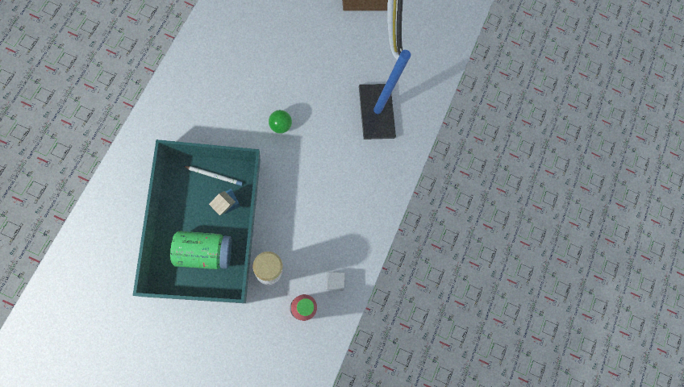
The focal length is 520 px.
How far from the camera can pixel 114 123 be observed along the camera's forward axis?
1.866 m

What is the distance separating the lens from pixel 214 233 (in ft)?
3.480

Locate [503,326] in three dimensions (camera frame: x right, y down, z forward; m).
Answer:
(0.583, 0.481, 1.877)

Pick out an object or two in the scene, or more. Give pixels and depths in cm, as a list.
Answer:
- can (268,268): 93.0 cm
- bottle (303,307): 92.1 cm
- ball (280,121): 108.3 cm
- pen (214,175): 107.9 cm

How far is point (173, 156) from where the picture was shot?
1.086 metres

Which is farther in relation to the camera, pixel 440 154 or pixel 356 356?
pixel 440 154

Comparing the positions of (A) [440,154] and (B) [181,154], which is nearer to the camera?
(B) [181,154]

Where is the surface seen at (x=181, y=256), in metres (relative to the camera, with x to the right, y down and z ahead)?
(-0.301, 0.119, 0.981)

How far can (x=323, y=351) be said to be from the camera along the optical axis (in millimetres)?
1039

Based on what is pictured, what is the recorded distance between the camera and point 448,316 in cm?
186.1

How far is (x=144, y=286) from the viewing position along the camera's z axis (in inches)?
39.63

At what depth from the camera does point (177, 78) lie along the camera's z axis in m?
1.127

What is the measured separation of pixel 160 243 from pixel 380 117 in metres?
0.533

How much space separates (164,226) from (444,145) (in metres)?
1.243

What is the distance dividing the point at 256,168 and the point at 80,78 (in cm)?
121.6

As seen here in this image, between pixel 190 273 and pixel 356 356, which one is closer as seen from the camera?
pixel 190 273

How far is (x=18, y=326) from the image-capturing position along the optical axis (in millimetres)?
980

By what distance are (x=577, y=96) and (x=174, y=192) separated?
5.670 ft
